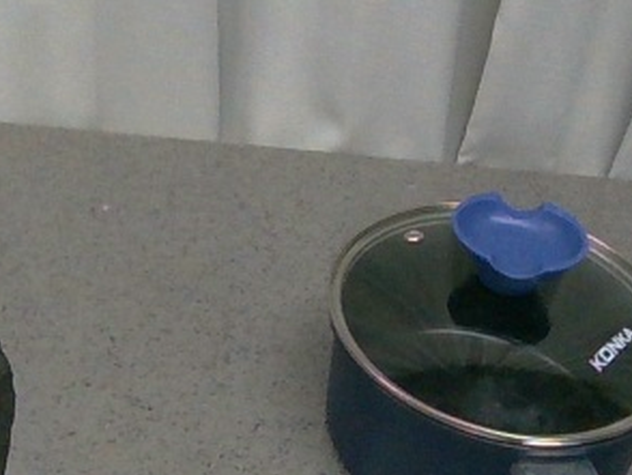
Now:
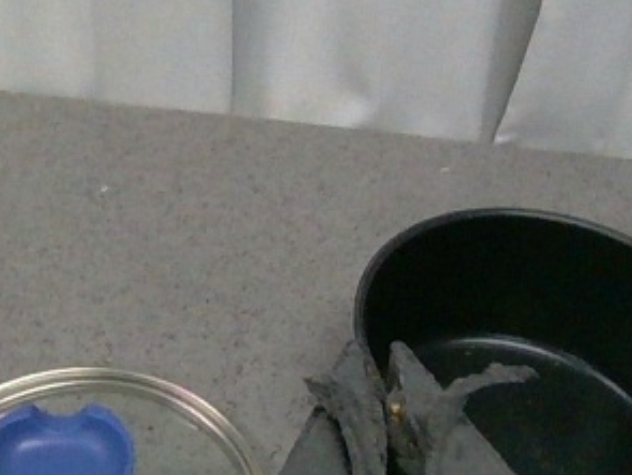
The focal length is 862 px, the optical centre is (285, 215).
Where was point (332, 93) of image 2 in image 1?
[309, 120]
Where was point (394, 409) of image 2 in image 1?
on the gripper
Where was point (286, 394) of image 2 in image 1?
[268, 378]
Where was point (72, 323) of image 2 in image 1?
[79, 321]
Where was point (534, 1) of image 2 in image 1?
[486, 35]
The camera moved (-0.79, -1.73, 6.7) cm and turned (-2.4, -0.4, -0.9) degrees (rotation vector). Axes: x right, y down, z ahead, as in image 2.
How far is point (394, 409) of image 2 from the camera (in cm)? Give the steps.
Match in image 1: it moves with the camera, so can't triangulate
Depth by eye ≈ 8.5 cm
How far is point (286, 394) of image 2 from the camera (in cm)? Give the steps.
Match in image 1: (268, 378)
Lens distortion: small
Corrected for the turn = (268, 378) rotated by (2.4, 0.4, 0.9) degrees = (272, 341)
Disparity in y = 341 - 394 = -53 px
Pixels from centre = 341 - 215 = 126 px
Depth = (focal length * move down - pixels from centre * move ahead) / disparity = (862 * (-1.73) - 126 * 6.7) / (-53) = (-1491.26 - 844.2) / (-53) = -2335.46 / (-53) = 44.1 cm
